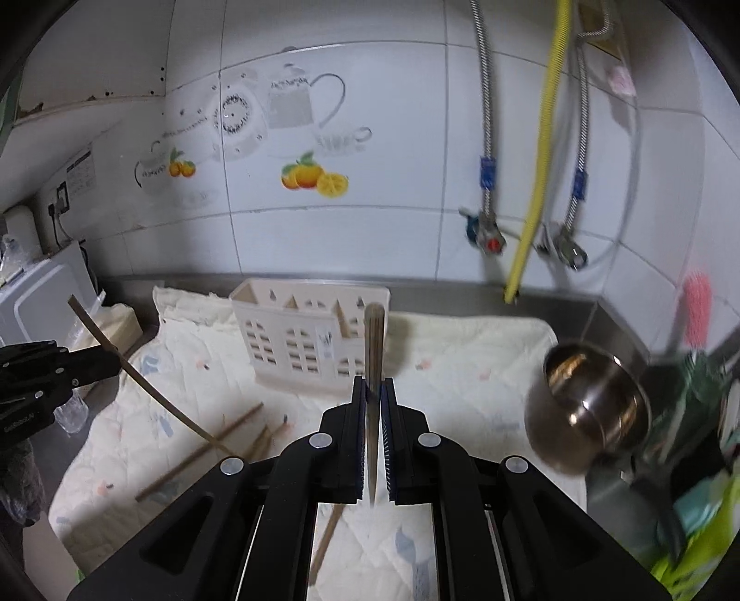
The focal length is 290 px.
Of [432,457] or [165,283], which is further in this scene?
[165,283]

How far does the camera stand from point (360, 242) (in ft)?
1.363

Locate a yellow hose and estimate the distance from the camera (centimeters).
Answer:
[537,185], 30.4 centimeters

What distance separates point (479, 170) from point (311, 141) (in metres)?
0.235

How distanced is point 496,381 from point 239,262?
1.529ft

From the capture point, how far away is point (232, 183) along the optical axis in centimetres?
37.8

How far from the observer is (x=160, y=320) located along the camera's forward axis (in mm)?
484

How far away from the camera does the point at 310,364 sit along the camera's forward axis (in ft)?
1.146

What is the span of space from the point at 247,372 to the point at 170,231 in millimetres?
312

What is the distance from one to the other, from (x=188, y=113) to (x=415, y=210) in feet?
1.345

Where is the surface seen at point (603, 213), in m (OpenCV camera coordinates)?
(0.376, -0.162, 0.320)

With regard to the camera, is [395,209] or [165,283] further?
[165,283]

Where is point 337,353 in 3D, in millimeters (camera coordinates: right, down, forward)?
(-38, 47, 333)

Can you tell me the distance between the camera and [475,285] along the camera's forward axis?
1.382 feet

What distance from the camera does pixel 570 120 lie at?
25.7 centimetres

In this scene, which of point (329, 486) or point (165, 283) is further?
point (165, 283)

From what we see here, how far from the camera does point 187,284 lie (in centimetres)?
45.7

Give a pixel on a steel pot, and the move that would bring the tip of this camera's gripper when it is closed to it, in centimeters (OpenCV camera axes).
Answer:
[597,407], offset (33.6, 10.1, 17.4)

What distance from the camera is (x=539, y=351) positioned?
0.414 metres
